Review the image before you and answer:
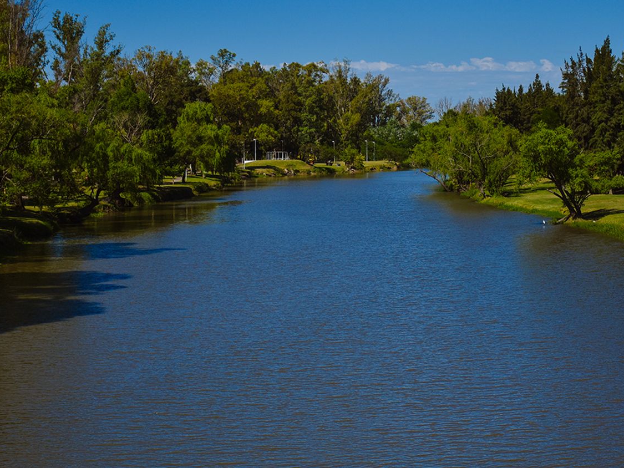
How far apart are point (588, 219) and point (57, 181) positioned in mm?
36834

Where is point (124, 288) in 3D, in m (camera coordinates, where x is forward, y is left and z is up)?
(34.17, 7.88, -2.28)

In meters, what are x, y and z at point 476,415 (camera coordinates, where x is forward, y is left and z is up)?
(17.63, -3.63, -4.00)

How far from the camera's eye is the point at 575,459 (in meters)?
15.0

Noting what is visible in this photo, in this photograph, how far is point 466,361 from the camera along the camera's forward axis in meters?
21.9

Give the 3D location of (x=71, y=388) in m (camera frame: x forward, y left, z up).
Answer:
(20.18, 5.97, -3.85)

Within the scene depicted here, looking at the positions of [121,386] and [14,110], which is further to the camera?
[14,110]

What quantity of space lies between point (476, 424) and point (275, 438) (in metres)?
4.28

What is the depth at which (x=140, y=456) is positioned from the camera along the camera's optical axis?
1566 cm

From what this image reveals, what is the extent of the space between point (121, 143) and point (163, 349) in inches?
2052

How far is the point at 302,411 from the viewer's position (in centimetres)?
1819

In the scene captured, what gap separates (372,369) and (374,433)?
4.78m

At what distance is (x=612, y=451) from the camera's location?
15323 millimetres

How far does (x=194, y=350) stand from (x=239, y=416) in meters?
6.16

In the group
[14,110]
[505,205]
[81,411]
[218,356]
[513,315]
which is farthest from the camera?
[505,205]

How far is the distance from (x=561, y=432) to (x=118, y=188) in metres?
60.4

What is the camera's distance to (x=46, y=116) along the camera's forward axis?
49.0 meters

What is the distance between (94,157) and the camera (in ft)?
211

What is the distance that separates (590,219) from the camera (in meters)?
55.5

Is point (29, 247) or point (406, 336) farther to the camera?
point (29, 247)

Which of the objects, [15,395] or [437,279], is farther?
[437,279]

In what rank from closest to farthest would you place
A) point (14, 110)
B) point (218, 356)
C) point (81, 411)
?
point (81, 411), point (218, 356), point (14, 110)

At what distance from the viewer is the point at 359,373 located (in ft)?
68.9
